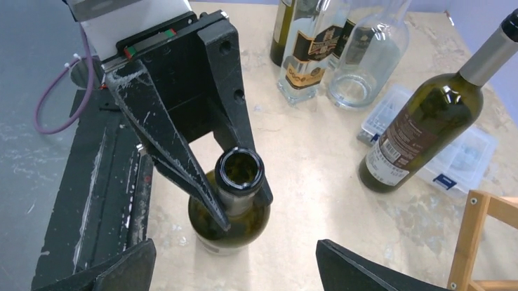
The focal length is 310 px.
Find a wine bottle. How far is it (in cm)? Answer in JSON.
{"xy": [440, 111], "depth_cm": 34.7}
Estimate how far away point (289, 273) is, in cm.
42.8
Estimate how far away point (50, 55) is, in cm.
59.8
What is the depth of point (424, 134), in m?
0.370
